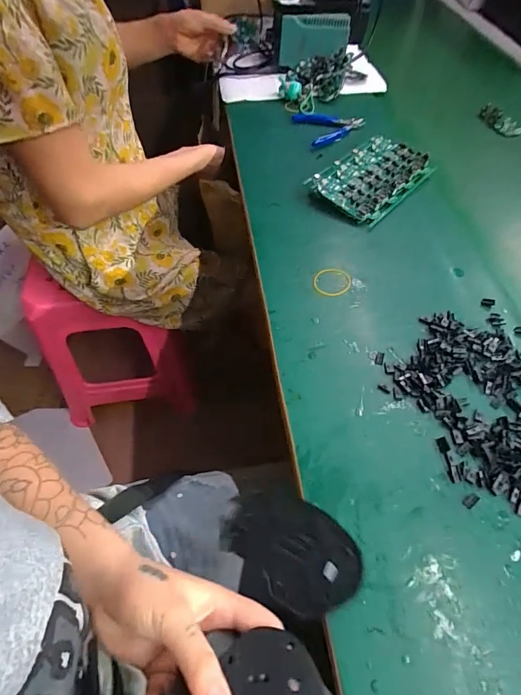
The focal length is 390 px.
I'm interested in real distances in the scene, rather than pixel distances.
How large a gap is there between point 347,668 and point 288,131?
0.770m

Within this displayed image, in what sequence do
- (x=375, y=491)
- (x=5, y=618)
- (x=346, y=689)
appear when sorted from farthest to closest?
1. (x=375, y=491)
2. (x=346, y=689)
3. (x=5, y=618)

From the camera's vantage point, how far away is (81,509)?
0.315 m

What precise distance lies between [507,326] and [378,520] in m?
0.277

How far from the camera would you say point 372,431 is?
1.276 ft

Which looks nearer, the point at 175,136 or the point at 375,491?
the point at 375,491

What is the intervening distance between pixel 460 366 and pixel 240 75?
767 mm

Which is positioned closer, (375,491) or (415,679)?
(415,679)

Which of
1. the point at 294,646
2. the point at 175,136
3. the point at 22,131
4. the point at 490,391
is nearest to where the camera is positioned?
the point at 294,646

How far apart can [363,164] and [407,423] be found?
41.5cm

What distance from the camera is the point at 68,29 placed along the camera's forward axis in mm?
478

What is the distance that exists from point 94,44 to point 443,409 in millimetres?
623

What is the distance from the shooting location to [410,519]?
0.341 meters

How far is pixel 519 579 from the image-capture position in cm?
31.4

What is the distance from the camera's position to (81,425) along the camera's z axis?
1.186m

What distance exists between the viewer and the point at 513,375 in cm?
41.6

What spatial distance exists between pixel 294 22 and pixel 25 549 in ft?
3.080

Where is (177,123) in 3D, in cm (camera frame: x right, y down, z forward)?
(-20.8, -55.9, 98.5)

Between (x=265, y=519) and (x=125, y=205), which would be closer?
(x=265, y=519)

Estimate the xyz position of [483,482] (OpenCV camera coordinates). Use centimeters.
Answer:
(20.0, 12.2, 35.5)

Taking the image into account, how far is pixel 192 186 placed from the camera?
3.209 ft

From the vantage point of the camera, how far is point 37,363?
1309 mm

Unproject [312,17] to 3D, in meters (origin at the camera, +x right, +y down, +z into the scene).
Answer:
(0.101, -0.642, 0.768)
